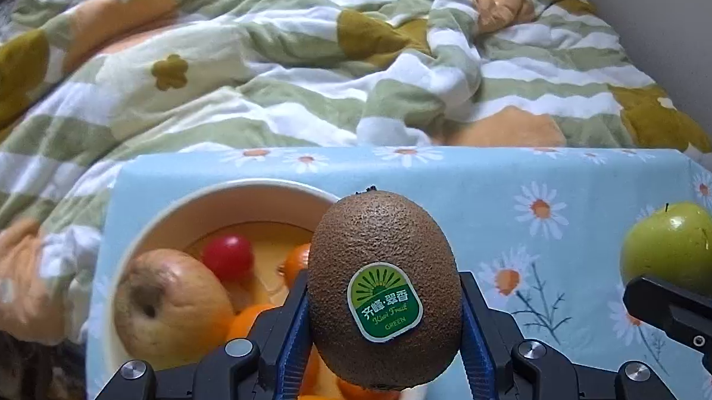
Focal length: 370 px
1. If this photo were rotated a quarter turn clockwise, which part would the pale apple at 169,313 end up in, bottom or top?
top
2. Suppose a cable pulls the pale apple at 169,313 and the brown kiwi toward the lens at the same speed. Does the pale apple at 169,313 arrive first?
no
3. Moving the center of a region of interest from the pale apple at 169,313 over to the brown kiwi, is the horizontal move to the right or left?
right
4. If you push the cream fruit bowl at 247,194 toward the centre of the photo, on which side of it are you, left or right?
left
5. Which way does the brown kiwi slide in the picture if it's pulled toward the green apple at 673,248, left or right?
right
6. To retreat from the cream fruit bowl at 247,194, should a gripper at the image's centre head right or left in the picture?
right
